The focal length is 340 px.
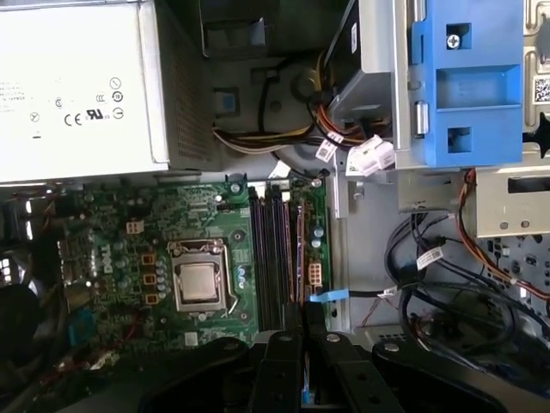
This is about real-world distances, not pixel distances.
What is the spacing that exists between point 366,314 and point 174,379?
275mm

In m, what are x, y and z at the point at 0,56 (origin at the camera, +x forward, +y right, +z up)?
(0.153, -0.125, 0.070)

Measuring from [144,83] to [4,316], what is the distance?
169 mm

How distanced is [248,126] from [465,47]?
192 mm

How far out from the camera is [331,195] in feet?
1.021

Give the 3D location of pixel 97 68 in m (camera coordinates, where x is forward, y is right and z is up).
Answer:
(0.154, -0.081, 0.065)

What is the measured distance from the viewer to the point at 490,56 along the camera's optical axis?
141mm

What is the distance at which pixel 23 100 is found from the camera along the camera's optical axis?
0.155 m

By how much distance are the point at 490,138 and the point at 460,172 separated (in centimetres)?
12.2

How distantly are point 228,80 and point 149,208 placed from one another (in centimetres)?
13.4

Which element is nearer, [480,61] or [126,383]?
[126,383]

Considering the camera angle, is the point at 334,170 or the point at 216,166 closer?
the point at 216,166

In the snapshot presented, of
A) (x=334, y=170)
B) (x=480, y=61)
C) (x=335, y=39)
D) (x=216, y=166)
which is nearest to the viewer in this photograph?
(x=480, y=61)

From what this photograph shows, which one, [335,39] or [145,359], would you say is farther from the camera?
[145,359]

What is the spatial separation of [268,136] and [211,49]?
14.4 cm

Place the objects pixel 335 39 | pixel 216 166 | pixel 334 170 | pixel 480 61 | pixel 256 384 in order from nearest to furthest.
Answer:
pixel 256 384 → pixel 480 61 → pixel 335 39 → pixel 216 166 → pixel 334 170

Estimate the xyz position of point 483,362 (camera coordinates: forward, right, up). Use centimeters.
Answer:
(24.4, 15.1, -11.1)

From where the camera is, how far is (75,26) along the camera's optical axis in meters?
0.152

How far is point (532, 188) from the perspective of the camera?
157mm

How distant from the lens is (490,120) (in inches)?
5.70

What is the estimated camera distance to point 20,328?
0.711ft

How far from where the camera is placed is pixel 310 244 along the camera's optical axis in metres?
0.300

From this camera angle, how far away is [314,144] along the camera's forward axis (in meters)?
0.295
